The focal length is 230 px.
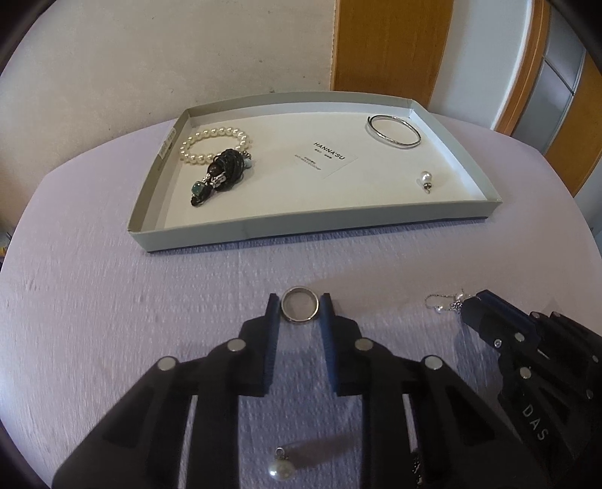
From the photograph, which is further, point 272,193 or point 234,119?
point 234,119

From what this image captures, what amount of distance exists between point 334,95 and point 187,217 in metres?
0.218

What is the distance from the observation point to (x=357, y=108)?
24.7 cm

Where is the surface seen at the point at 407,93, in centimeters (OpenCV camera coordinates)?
(16.2, -23.0, 26.2)

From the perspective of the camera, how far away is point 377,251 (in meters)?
0.148

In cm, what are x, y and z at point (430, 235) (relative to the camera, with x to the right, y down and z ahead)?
(10.0, -0.9, 15.6)

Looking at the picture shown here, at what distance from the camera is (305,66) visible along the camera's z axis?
242 mm

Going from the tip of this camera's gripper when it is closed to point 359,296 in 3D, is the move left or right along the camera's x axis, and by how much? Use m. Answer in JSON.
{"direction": "right", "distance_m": 0.036}

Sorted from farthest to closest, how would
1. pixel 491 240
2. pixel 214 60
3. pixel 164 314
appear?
1. pixel 214 60
2. pixel 491 240
3. pixel 164 314

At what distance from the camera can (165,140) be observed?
176 millimetres

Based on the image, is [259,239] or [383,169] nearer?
[259,239]

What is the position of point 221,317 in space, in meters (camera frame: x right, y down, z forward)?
(-0.046, 0.041, 0.125)

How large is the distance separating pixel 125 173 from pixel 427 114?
0.368m

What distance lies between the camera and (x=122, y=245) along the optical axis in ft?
0.490

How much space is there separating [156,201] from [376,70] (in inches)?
12.23

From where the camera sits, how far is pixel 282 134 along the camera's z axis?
218 millimetres

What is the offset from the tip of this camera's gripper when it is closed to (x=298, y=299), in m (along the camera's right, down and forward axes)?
(0.000, -0.004, 0.000)

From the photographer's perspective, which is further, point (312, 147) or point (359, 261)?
point (312, 147)

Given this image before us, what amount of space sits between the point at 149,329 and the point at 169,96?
12.44 inches

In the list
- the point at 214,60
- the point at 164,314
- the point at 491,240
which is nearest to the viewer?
the point at 164,314

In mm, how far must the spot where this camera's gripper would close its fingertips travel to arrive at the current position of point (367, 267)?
50

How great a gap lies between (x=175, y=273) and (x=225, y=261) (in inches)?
1.47

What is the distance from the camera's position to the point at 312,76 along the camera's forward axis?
258 millimetres

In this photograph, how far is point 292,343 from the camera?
0.388ft

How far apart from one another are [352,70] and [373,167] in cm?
17.0

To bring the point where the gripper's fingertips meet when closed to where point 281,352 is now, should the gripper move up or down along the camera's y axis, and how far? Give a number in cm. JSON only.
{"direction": "down", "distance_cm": 2.3}

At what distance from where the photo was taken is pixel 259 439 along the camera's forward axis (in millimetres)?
88
